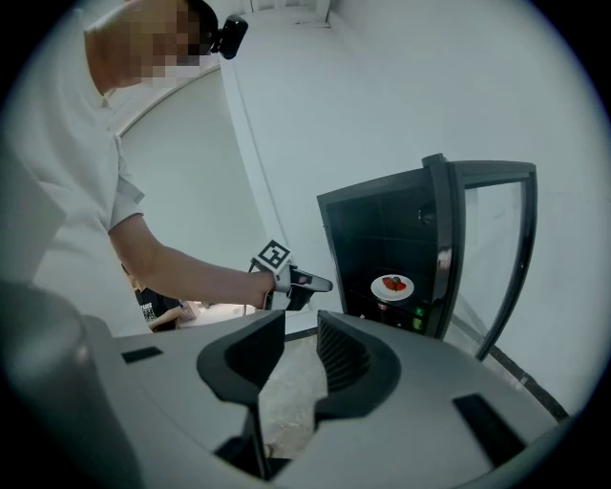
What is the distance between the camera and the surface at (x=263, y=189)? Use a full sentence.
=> Looking through the camera, the surface at (x=263, y=189) is about 80.0 centimeters away.
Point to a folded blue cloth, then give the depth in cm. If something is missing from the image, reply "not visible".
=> not visible
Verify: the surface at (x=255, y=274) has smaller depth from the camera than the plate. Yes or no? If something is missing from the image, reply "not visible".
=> yes
